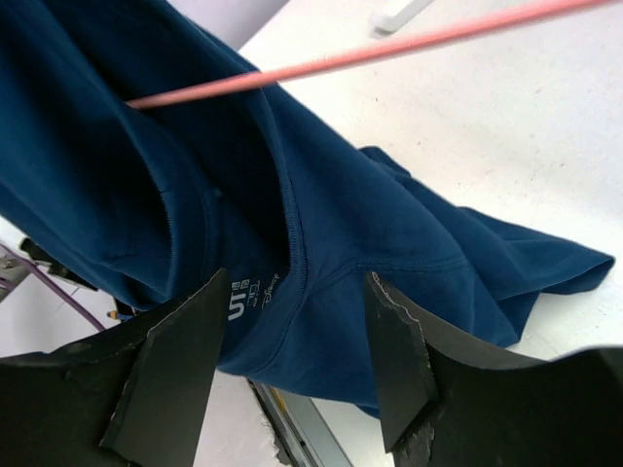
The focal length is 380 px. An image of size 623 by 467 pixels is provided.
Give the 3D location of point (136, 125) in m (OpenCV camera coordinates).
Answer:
(-0.058, -0.037, 0.125)

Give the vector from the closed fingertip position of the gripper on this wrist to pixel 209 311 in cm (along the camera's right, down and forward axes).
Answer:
(-2.6, 0.7, -2.8)

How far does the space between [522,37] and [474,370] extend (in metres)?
0.457

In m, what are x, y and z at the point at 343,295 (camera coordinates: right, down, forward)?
(0.014, 0.025, 0.172)

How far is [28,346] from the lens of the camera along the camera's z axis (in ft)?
1.870

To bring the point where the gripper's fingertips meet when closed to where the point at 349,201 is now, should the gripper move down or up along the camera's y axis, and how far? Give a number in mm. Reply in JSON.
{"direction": "up", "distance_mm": 33}

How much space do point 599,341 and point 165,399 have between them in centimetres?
28.5

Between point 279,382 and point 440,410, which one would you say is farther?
point 279,382

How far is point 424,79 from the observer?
43.5 centimetres

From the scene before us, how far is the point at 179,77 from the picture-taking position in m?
0.131

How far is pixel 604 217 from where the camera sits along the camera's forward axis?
286mm

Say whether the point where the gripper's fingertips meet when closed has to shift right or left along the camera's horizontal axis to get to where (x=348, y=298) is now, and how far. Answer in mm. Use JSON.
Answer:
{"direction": "right", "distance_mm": 23}

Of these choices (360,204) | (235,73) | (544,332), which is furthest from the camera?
(544,332)

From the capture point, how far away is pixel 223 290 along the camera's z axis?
14.1 centimetres

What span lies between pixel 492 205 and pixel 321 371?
233mm

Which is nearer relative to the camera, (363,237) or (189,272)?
(189,272)

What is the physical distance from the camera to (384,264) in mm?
180

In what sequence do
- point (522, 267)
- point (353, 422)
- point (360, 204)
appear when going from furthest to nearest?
point (353, 422) > point (522, 267) > point (360, 204)

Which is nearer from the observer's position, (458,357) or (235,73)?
(458,357)

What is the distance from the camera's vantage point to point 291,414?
332mm

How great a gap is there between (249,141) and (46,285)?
639 mm

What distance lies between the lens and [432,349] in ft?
0.257

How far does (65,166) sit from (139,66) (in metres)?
0.042

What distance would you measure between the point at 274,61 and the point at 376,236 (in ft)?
1.689

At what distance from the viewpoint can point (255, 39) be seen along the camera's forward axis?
2.165 ft

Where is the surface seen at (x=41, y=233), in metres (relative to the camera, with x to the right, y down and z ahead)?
(-0.105, -0.002, 0.146)

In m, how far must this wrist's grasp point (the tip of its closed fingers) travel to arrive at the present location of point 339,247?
0.029
